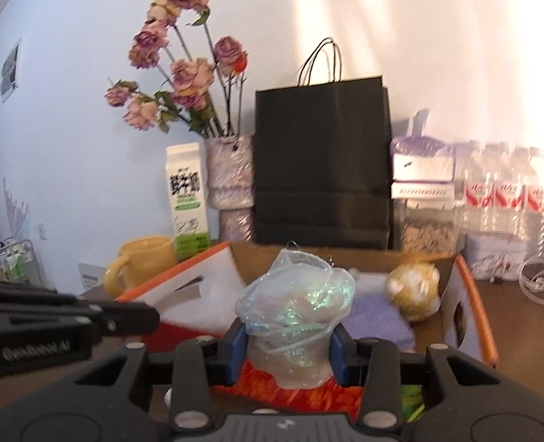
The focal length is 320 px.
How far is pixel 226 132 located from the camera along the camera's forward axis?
25.54 inches

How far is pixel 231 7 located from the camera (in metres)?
0.67

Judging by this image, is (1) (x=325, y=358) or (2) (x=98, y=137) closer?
(1) (x=325, y=358)

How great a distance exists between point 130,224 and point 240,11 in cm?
72.1

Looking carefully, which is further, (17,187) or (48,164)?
(17,187)

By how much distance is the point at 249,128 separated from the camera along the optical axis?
0.71 metres

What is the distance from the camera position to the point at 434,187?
0.44m

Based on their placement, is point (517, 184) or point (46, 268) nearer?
point (517, 184)

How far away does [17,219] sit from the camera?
148.8cm

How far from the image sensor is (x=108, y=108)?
3.068 feet

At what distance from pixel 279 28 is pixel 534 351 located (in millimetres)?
750

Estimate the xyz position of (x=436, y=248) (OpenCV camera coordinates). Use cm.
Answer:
(27.1, 4.1, 47.9)

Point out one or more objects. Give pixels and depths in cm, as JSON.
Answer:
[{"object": "red box", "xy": [473, 305], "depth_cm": 23.0}]

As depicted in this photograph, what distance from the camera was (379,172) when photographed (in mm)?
504

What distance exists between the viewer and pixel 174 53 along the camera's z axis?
0.76m

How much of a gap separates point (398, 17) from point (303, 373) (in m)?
0.68

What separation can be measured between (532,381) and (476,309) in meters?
0.11

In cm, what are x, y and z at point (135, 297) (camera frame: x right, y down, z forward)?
(-14.3, 7.7, 30.5)
